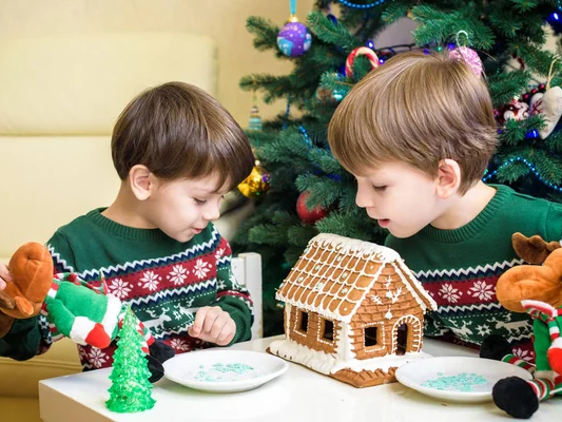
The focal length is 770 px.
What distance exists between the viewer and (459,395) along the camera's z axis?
0.90 meters

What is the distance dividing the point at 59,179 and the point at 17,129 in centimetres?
25

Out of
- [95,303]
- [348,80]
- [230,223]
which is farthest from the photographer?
[230,223]

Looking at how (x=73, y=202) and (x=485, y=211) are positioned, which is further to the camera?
(x=73, y=202)

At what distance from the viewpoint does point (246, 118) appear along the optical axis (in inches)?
108

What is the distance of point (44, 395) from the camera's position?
1022 mm

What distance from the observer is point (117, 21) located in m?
2.74

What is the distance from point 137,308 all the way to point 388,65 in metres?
0.58

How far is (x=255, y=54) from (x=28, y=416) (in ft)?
4.76

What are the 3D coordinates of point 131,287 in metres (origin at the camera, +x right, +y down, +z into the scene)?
(-0.25, 0.13, 1.29)

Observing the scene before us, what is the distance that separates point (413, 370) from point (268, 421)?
24 cm

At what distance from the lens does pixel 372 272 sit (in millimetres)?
1014

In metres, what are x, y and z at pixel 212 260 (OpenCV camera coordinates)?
(-0.13, 0.09, 1.41)

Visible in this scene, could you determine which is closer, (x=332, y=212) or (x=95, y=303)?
(x=95, y=303)

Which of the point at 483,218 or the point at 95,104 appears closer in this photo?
the point at 483,218

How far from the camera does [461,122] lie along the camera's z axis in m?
1.09

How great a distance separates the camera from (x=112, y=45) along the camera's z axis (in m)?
2.37

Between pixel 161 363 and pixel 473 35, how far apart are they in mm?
997

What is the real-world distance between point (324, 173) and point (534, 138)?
1.67ft

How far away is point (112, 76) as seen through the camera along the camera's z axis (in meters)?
2.32

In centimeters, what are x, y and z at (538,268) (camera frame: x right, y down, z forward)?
(32, 7, 95)

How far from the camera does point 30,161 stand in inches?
89.1

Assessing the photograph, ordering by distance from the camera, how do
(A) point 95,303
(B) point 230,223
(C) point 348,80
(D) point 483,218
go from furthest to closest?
(B) point 230,223 → (C) point 348,80 → (D) point 483,218 → (A) point 95,303
